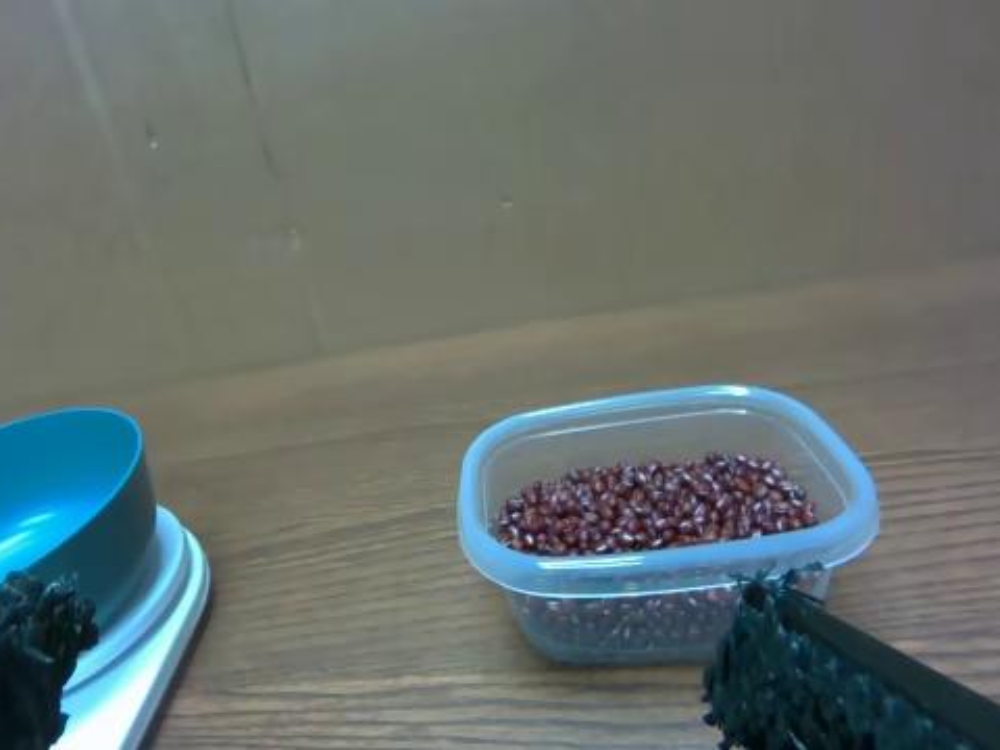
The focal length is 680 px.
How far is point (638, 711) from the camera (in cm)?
26.4
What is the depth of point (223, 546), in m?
0.42
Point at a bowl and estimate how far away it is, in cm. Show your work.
Position in the image: (632, 607)
Edge pixels: (463, 549), (875, 504)
Size in the image = sqrt((875 - 463)^2 + (549 - 504)^2) = 414 px
Actual size ≈ 14.9 cm
Depth = focal length * actual size / size in the image = 680 * 14.9 / 414 = 24.5 cm
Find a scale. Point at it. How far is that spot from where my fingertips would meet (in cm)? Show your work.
Where the fingertips would meet: pixel (405, 619), depth ≈ 9.5 cm
Scale: pixel (117, 686), depth ≈ 30.5 cm
Forward = object depth - fingertip depth = 30.5 - 9.5 = 21.0 cm
Right of the fingertips ≈ -13.1 cm
Down from the fingertips ≈ 10.8 cm
Straight-line distance = sqrt(forward^2 + right^2 + down^2) = sqrt(21.0^2 + (-13.1)^2 + 10.8^2) = 27.0 cm
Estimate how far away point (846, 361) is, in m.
0.45
